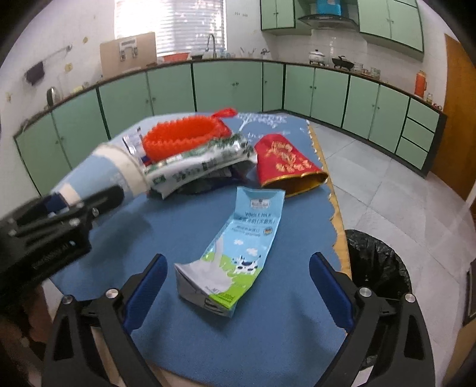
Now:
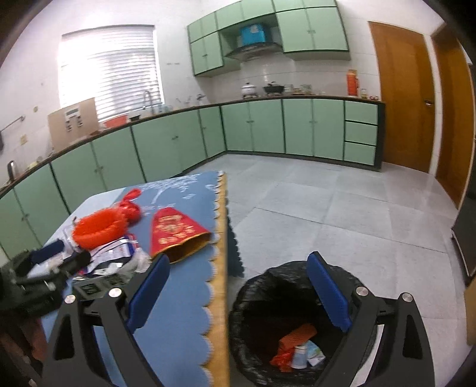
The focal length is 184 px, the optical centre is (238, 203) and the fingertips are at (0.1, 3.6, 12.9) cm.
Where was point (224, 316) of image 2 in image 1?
[348, 260]
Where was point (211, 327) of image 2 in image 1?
[341, 269]
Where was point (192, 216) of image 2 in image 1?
[300, 151]
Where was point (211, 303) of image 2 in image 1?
[337, 244]
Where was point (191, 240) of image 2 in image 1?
[309, 176]
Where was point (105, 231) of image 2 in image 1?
[197, 139]
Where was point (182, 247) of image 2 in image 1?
[298, 180]
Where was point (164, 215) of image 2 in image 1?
[276, 140]
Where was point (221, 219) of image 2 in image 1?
[323, 164]
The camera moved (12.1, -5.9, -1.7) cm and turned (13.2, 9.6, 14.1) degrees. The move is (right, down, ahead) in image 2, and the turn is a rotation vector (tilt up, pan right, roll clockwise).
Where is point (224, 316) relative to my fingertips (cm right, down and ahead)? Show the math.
Match in image 1: (348, 260)
Lens distortion: too large to triangulate
Estimated depth ≈ 18.0 cm
Right of the camera ≈ -1.6 cm
Down from the camera ≈ 12.9 cm
From the fingertips = (right, down, depth) - fingertips = (-1.6, 12.9, 18.0) - (0.1, 3.6, 12.9) = (-1.7, 9.3, 5.1) cm
Between the fingers? no
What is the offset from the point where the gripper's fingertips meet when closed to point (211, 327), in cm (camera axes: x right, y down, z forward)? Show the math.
Match in image 1: (341, 269)
Lens distortion: too large to triangulate
Estimated depth ≈ 16.4 cm
Right of the camera ≈ -2.9 cm
Down from the camera ≈ 13.4 cm
From the fingertips = (right, down, depth) - fingertips = (-2.9, 13.4, 16.4) - (0.1, 3.6, 12.9) = (-3.0, 9.8, 3.5) cm
Between the fingers? no
